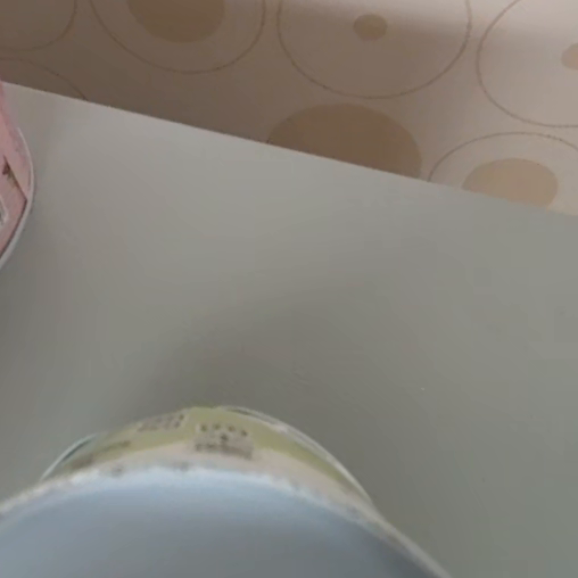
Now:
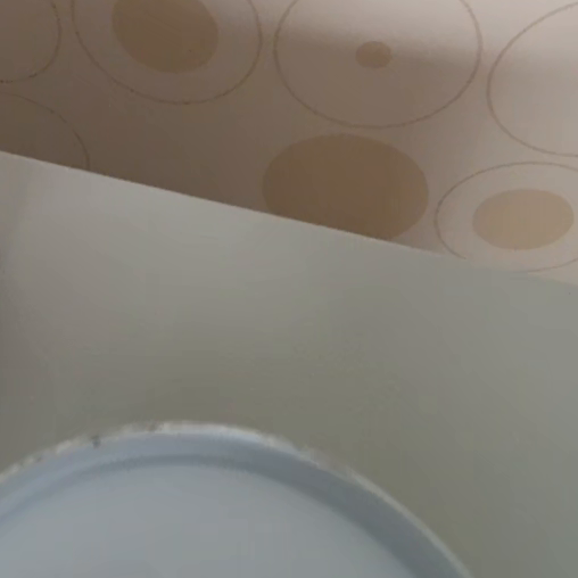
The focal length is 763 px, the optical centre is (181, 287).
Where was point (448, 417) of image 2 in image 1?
[418, 310]
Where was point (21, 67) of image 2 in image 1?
[37, 36]
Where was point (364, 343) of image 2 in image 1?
[349, 251]
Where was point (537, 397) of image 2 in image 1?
[494, 296]
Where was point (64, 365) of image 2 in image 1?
[93, 266]
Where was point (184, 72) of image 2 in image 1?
[192, 42]
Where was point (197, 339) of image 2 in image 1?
[206, 246]
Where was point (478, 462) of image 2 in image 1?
[442, 346]
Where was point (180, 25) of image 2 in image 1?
out of view
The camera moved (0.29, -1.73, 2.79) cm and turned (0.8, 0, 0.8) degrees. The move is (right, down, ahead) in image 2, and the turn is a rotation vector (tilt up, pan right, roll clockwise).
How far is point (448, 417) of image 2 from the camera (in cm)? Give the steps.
In image 1: (418, 310)
Lens distortion: small, but non-square pixels can throw off triangulation
Estimated depth ≈ 15.2 cm
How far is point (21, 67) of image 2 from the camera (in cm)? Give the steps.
In image 1: (37, 36)
Lens distortion: small, but non-square pixels can throw off triangulation
Estimated depth ≈ 45.5 cm
